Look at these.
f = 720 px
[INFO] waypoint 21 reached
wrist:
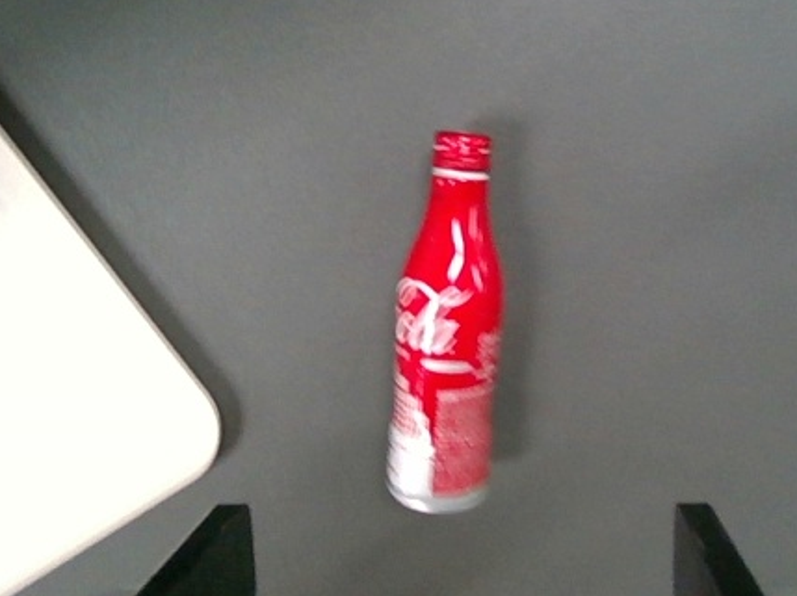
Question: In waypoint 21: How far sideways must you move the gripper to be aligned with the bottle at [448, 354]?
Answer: Left by 1.5 centimetres

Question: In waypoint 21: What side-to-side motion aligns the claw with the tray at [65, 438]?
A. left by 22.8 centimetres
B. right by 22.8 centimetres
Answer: A

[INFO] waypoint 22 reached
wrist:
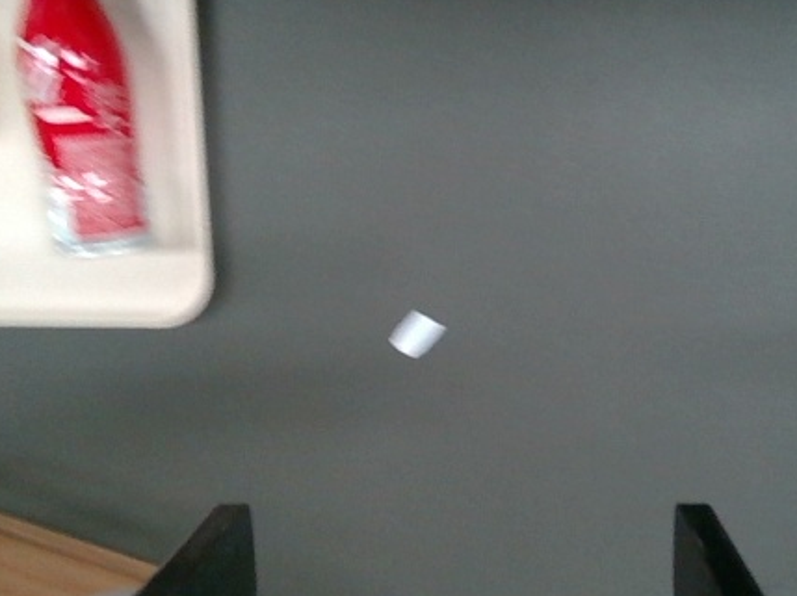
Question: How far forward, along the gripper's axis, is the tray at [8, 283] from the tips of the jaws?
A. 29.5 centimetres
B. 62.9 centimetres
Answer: A

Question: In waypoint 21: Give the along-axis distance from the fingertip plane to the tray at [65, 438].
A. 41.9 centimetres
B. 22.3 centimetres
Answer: B

